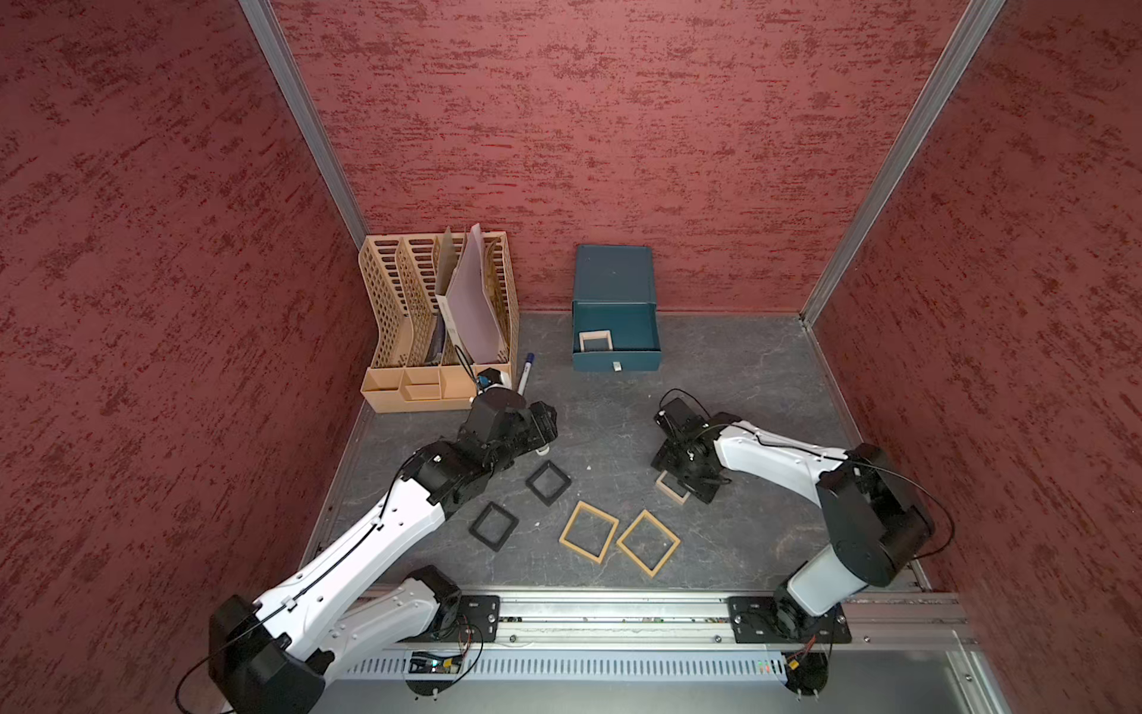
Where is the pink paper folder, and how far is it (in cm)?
(472, 296), 85.4 cm
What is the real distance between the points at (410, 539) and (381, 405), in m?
0.608
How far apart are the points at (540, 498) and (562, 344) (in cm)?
42.1
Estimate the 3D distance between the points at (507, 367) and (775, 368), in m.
0.690
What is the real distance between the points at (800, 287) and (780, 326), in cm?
12.2
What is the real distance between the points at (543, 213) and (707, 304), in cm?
54.7
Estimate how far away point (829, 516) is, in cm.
48.0
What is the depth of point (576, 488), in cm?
91.2
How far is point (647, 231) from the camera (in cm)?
105.6
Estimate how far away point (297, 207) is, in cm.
84.2
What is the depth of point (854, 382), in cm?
108.1
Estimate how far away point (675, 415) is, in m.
0.745
